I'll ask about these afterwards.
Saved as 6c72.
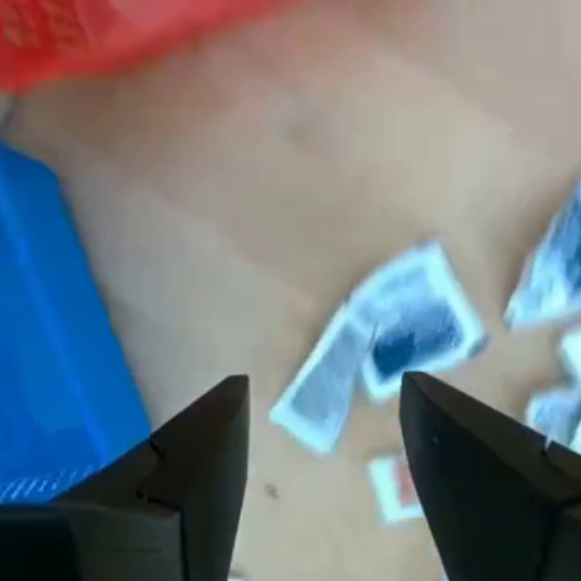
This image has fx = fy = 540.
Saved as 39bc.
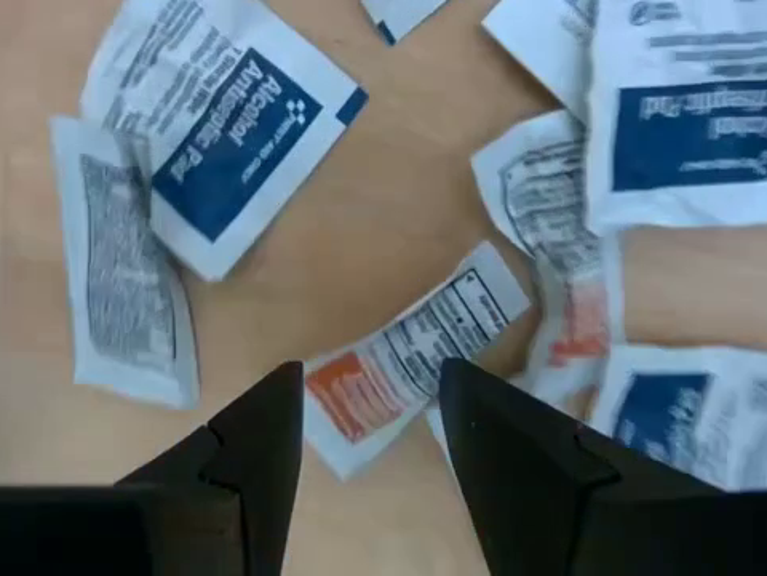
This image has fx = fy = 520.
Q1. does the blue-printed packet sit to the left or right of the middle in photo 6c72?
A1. right

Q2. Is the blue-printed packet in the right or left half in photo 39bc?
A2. left

